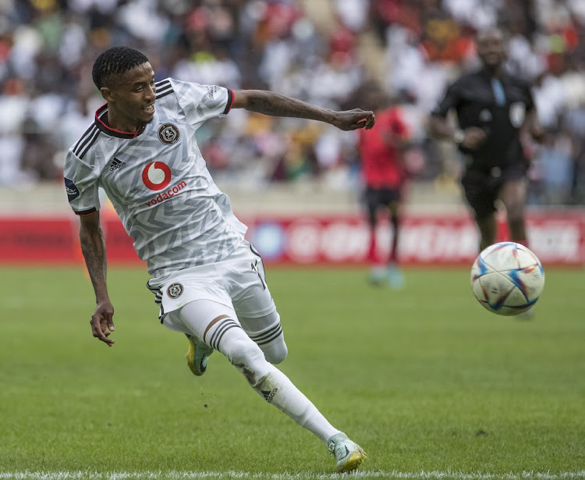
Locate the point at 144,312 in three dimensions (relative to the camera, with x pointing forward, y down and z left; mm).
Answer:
(27031, 946, 1927)

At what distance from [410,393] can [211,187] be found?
4202 mm

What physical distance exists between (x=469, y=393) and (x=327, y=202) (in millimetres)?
27285

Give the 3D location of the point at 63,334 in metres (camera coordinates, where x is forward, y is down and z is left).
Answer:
(22.69, 1.03, 2.51)

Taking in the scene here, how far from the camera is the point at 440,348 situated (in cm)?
2041

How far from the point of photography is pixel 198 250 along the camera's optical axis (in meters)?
11.4

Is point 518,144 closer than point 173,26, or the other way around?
point 518,144

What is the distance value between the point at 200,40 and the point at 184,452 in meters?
36.4

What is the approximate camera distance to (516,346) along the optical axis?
20.4 metres

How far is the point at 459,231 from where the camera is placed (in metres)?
42.1

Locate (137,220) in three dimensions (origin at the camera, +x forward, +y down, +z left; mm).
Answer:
(11523, -108, 861)

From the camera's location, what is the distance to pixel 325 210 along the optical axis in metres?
42.7

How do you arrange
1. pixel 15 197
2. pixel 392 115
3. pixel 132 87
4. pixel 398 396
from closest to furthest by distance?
1. pixel 132 87
2. pixel 398 396
3. pixel 392 115
4. pixel 15 197

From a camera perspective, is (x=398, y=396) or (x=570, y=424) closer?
(x=570, y=424)

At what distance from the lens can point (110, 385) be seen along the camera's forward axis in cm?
1634

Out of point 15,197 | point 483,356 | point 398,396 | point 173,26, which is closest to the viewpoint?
point 398,396

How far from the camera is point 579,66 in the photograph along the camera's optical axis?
165ft

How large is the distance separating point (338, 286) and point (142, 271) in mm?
6985

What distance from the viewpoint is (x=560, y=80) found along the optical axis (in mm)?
48875

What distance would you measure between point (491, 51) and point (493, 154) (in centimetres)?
114

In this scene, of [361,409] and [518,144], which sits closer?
[361,409]

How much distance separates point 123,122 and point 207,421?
2.91m

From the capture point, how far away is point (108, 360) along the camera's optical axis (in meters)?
19.0
